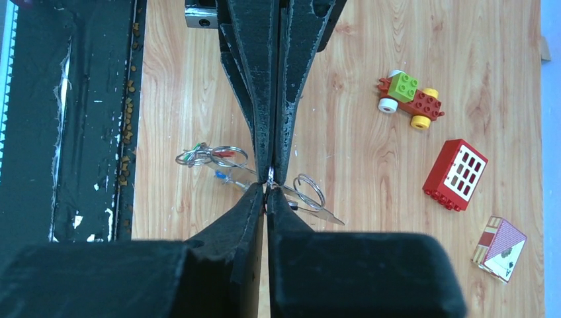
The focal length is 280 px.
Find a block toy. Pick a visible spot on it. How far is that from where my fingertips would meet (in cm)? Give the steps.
Where the fingertips would meet: pixel (266, 191), depth ≈ 14.9 cm
Block toy: pixel (452, 179), depth ≈ 43.7 cm
Ahead = object depth - fingertip depth = 43.7 - 14.9 = 28.8 cm
Right of the fingertips ≈ 27.8 cm
Down from the fingertips ≈ 1.6 cm
Total distance = sqrt(ahead^2 + right^2 + down^2) = sqrt(28.8^2 + 27.8^2 + 1.6^2) = 40.1 cm
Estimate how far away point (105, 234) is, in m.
0.344
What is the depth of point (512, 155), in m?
0.515
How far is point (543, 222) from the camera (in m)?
0.525
